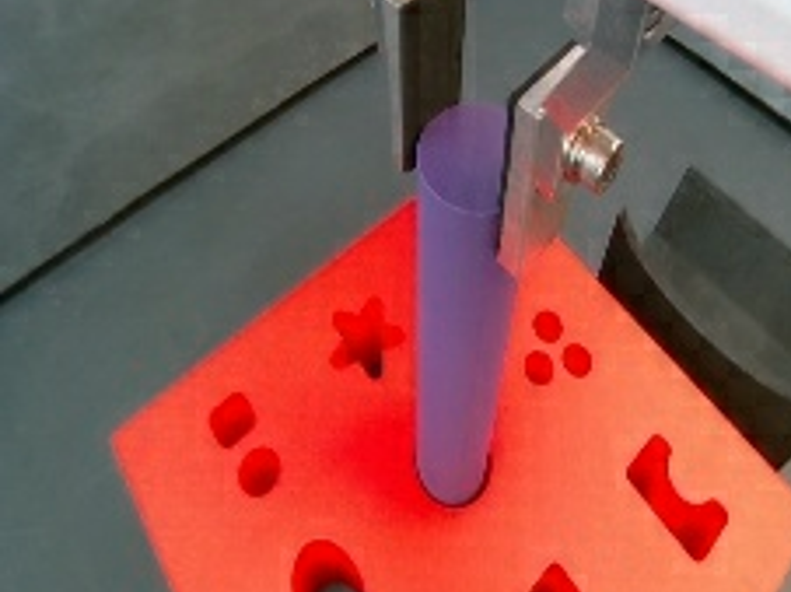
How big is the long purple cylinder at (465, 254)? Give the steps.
Actual span ~ 13.6 cm
Edge pixels: (465, 106), (465, 502)
Apparent span = 502 - 106 = 396 px
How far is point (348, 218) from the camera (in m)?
0.375
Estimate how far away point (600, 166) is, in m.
0.105
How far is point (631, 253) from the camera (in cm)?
28.5
